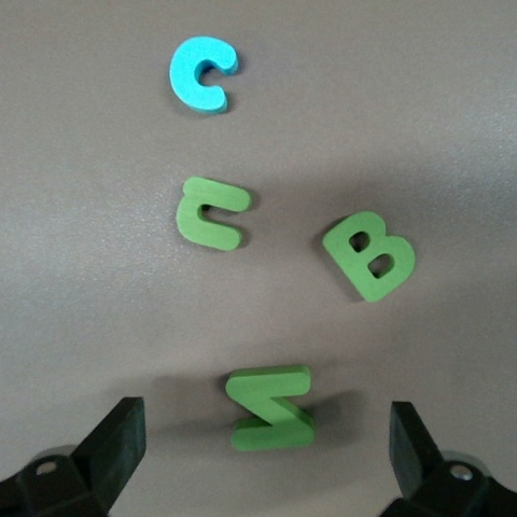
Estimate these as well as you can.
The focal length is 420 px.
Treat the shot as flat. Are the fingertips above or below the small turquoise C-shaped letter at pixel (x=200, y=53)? Below.
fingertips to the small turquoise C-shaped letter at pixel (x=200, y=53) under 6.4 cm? No.
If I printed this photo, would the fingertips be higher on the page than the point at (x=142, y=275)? No.
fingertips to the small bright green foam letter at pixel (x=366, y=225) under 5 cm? No.
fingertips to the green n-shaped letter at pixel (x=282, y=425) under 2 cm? Yes.
